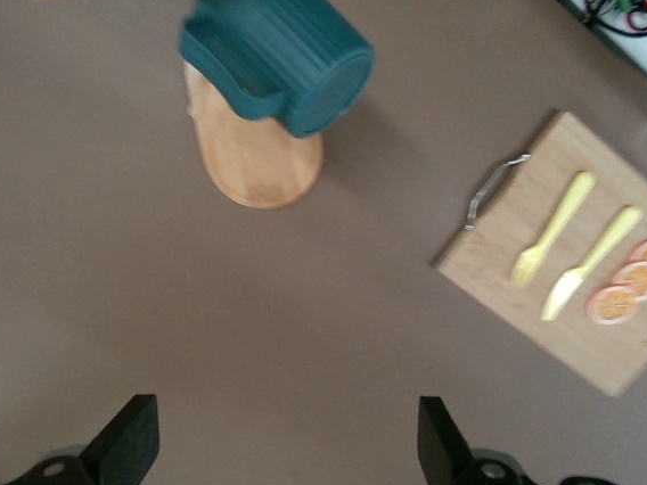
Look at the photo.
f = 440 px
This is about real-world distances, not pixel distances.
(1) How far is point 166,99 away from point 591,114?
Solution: roughly 0.504 m
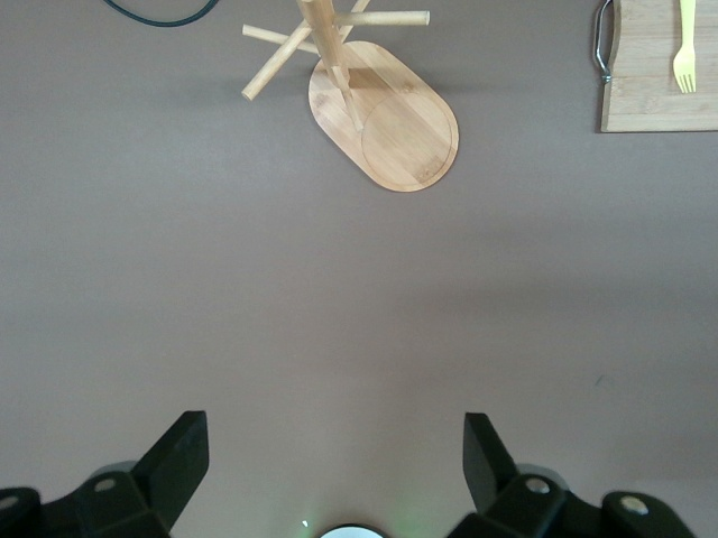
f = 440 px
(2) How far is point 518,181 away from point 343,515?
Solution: roughly 0.593 m
